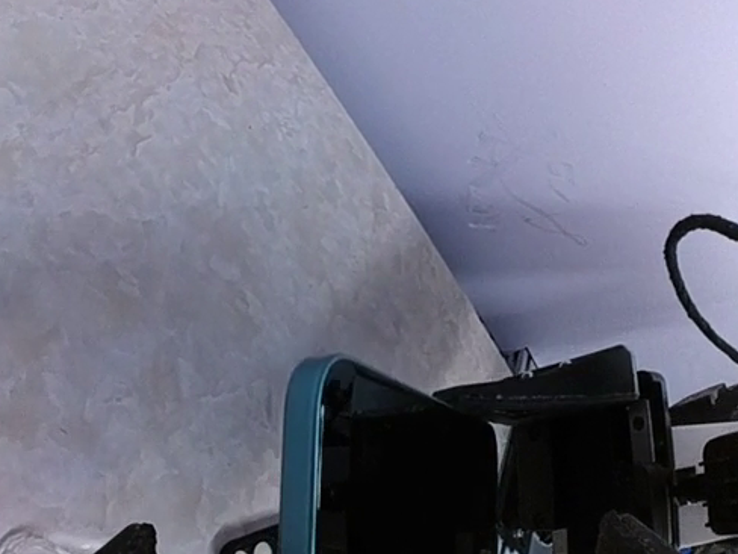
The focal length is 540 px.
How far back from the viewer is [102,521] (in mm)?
215

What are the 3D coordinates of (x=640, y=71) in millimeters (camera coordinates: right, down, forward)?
(314, -239, 535)

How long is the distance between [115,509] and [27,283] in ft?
0.396

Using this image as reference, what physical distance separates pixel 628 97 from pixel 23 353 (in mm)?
626

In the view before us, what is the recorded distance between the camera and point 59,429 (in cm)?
21.9

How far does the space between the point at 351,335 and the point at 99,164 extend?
23.7 cm

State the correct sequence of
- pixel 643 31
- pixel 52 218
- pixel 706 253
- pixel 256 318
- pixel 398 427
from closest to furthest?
pixel 398 427 → pixel 52 218 → pixel 256 318 → pixel 643 31 → pixel 706 253

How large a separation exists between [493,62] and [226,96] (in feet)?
1.091

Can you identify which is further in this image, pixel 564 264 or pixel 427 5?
pixel 564 264

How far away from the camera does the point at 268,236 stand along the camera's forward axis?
40.3 centimetres

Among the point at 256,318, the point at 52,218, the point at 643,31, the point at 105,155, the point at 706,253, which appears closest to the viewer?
the point at 52,218

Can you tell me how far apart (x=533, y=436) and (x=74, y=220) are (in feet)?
0.869

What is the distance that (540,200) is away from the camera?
646 mm

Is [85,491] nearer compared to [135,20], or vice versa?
[85,491]

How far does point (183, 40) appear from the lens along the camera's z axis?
41.7 cm

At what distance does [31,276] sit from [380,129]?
521 millimetres

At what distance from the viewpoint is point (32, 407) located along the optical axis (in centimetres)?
21.2

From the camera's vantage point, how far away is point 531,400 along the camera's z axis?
0.563ft

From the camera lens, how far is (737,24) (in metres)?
0.465

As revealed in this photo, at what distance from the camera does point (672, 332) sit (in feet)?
2.129

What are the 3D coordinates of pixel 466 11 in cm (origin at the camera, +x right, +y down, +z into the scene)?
(11.6, -31.8, 57.9)

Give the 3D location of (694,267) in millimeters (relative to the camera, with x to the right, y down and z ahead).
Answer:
(419, -15, 601)

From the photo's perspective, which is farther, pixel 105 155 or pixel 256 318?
pixel 256 318
